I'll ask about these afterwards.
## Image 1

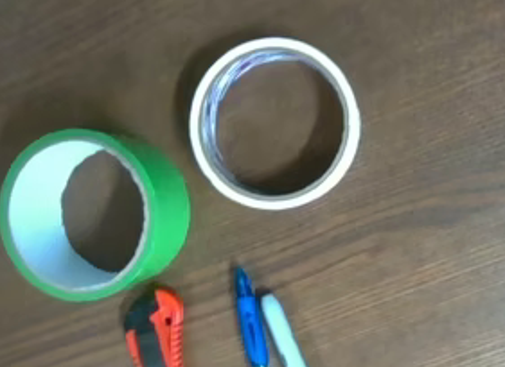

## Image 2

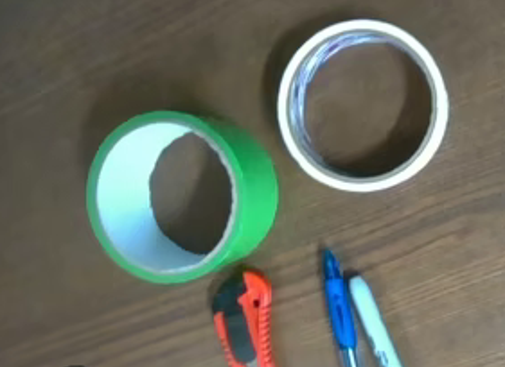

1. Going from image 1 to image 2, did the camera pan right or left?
Left.
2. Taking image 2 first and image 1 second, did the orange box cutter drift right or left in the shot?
Left.
